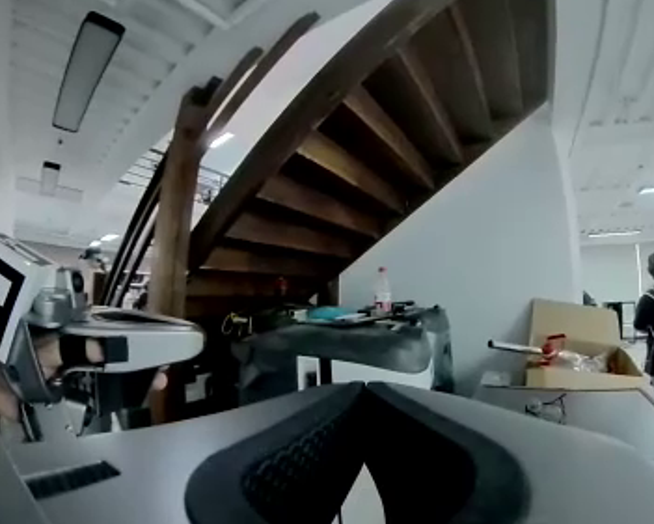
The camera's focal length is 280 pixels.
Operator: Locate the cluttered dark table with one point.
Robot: [338, 330]
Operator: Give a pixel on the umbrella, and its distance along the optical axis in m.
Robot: not found
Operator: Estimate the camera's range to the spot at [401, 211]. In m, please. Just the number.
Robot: 1.96
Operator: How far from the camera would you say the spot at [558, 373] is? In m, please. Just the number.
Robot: 0.90
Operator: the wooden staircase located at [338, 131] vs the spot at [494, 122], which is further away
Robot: spot at [494, 122]
